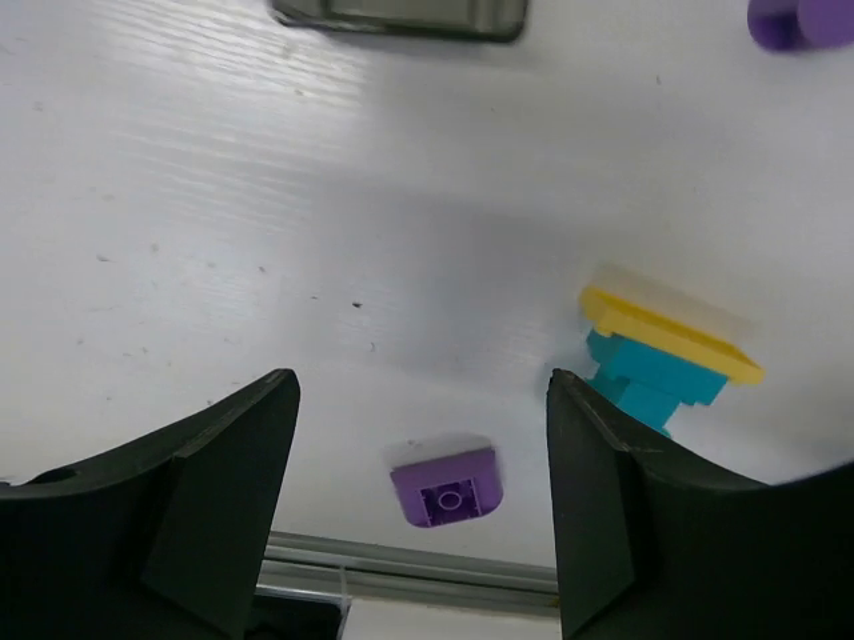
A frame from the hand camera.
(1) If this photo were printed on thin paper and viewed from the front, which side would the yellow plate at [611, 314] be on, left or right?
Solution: right
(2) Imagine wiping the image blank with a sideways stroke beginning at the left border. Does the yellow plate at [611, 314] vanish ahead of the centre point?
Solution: no
